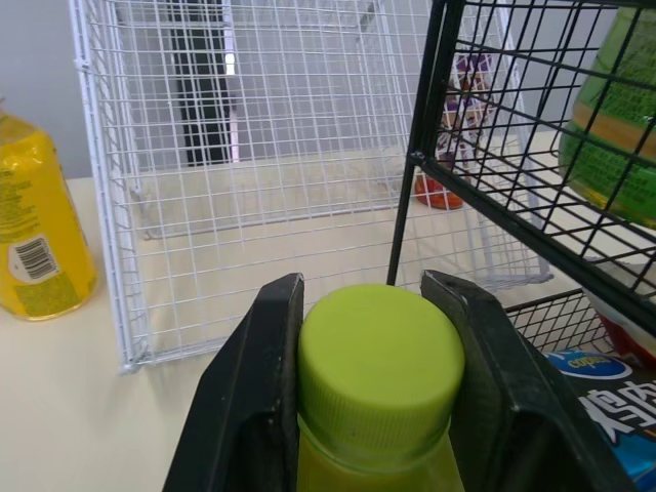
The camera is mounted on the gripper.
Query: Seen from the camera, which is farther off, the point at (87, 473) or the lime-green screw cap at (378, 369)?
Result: point at (87, 473)
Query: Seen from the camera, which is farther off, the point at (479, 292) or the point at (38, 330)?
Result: point at (38, 330)
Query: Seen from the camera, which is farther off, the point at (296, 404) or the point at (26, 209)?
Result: point at (26, 209)
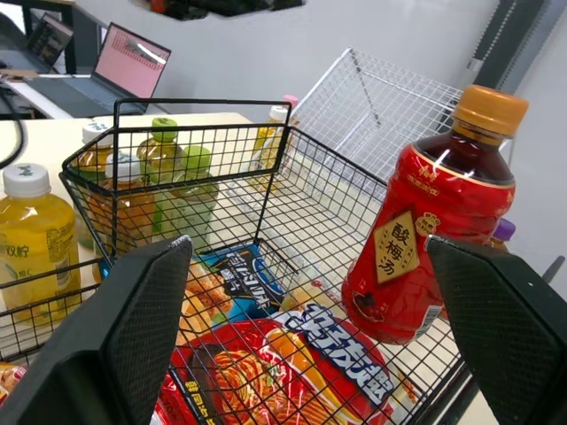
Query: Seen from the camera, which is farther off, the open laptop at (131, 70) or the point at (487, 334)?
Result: open laptop at (131, 70)
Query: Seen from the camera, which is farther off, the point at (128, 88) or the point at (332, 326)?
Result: point at (128, 88)
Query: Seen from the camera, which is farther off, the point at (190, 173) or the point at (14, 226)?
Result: point at (190, 173)
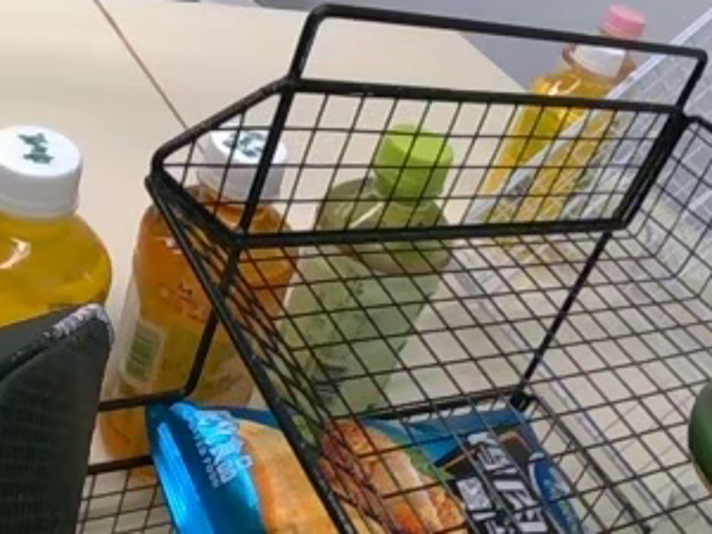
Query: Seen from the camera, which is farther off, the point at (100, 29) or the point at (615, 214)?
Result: point at (100, 29)
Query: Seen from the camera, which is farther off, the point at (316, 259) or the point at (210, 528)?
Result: point at (316, 259)
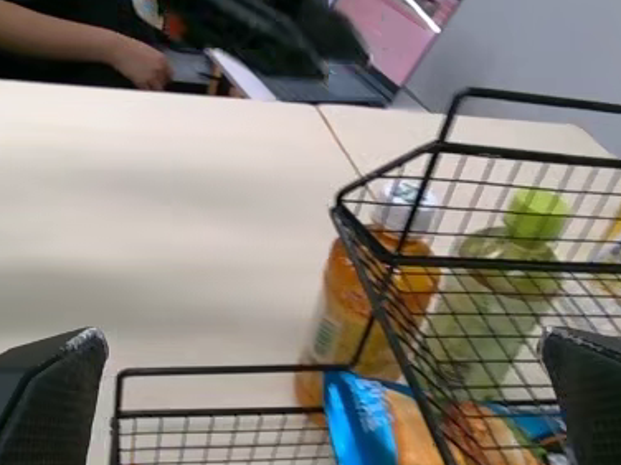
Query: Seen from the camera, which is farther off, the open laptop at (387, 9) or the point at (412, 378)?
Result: open laptop at (387, 9)
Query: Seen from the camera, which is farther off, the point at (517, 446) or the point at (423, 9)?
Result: point at (423, 9)
